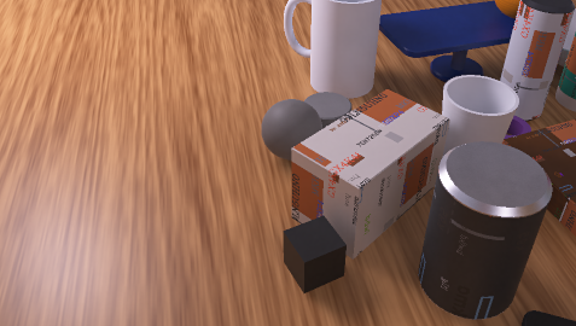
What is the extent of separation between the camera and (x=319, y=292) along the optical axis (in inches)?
16.34

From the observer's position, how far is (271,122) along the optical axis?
50.3cm

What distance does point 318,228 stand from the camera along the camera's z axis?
417 millimetres

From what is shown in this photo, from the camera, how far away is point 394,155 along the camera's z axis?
41.8cm

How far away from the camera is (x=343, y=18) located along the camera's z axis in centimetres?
55.5

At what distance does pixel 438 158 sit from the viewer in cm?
47.7

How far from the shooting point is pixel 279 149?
506mm

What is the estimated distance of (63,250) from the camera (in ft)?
1.490

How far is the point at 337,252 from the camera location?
405mm
